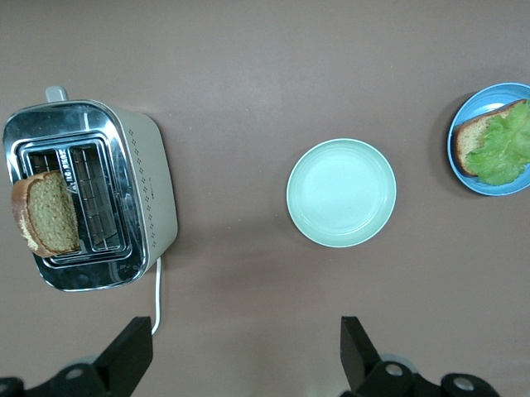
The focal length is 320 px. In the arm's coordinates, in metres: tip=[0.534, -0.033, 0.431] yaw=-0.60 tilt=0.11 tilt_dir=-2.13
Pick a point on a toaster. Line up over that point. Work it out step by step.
Toaster: pixel (108, 152)
Spot straight below the gripper: (261, 189)
Error right in the picture ~ -0.187 m
Error up in the picture ~ 0.079 m
Picture right, in the arm's axes = (cos(yaw), sin(yaw)) = (cos(-0.60), sin(-0.60)) = (0.825, -0.565)
Picture up, in the arm's axes = (-sin(yaw), cos(yaw)) = (0.565, 0.825)
Move = error right * picture right + error up * picture up = -0.187 * (0.825, -0.565) + 0.079 * (0.565, 0.825) = (-0.110, 0.171) m
Goal = tip + move = (0.534, -0.033) + (-0.110, 0.171) = (0.424, 0.138) m
Distance to move = sqrt((-0.110)**2 + 0.171**2) = 0.203 m
Lined up already (within 0.02 m)? 0.203 >= 0.02, so no
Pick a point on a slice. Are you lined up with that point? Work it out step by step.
Slice: pixel (41, 198)
Spot straight below the gripper: (261, 189)
Error right in the picture ~ -0.264 m
Error up in the picture ~ 0.026 m (as if seen from straight overhead; perspective puts the point's pixel below the landing spot)
Picture right, in the arm's axes = (cos(yaw), sin(yaw)) = (cos(-0.60), sin(-0.60)) = (0.825, -0.565)
Picture up, in the arm's axes = (-sin(yaw), cos(yaw)) = (0.565, 0.825)
Move = error right * picture right + error up * picture up = -0.264 * (0.825, -0.565) + 0.026 * (0.565, 0.825) = (-0.203, 0.171) m
Goal = tip + move = (0.534, -0.033) + (-0.203, 0.171) = (0.331, 0.138) m
Distance to move = sqrt((-0.203)**2 + 0.171**2) = 0.265 m
Lined up (within 0.02 m)? 0.265 >= 0.02, so no
